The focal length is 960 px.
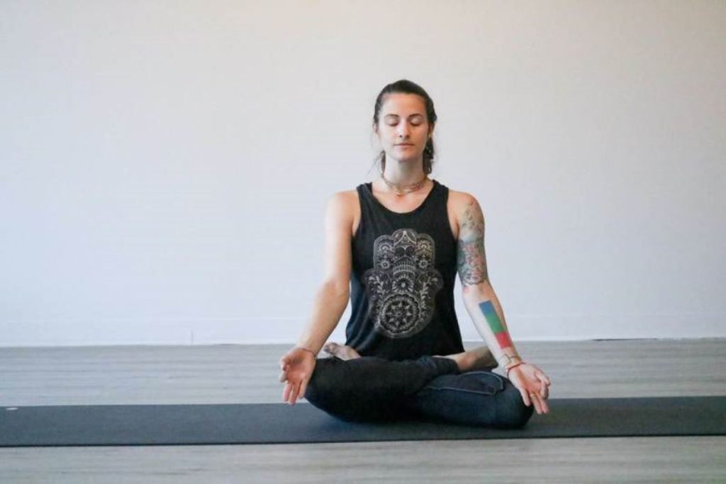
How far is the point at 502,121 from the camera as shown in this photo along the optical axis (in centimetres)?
480

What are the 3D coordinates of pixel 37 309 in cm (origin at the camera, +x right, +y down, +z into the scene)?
(-166, 34, 488)

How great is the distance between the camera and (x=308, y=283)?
4.87 meters

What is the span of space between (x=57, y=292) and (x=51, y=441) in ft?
8.21

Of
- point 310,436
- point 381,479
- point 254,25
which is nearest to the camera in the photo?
point 381,479

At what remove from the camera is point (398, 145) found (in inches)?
107

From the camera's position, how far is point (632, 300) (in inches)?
189

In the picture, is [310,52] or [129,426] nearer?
[129,426]

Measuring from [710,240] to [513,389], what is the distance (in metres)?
2.71

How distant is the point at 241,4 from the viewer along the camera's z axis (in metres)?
4.79

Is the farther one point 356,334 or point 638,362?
point 638,362

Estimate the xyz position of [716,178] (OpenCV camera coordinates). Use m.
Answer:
(1.77, -0.32, 4.80)

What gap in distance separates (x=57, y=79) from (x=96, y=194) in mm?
611

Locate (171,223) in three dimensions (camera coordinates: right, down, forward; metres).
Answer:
(-0.97, -0.09, 4.85)

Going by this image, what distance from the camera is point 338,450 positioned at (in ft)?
7.78

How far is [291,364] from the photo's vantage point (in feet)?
8.05

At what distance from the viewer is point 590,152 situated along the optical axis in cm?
479

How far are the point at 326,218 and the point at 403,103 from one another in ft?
1.33

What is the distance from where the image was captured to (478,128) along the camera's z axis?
4812mm

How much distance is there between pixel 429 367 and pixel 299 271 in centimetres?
231

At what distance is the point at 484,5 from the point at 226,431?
9.64ft

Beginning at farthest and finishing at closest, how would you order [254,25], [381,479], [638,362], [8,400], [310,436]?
[254,25] → [638,362] → [8,400] → [310,436] → [381,479]

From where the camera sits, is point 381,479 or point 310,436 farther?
point 310,436
